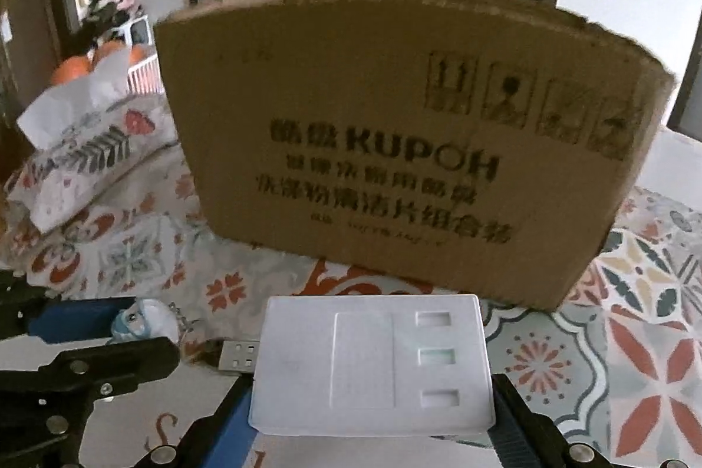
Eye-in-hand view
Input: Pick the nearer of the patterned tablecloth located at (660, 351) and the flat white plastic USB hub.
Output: flat white plastic USB hub
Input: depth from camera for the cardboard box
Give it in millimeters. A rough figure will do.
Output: 141
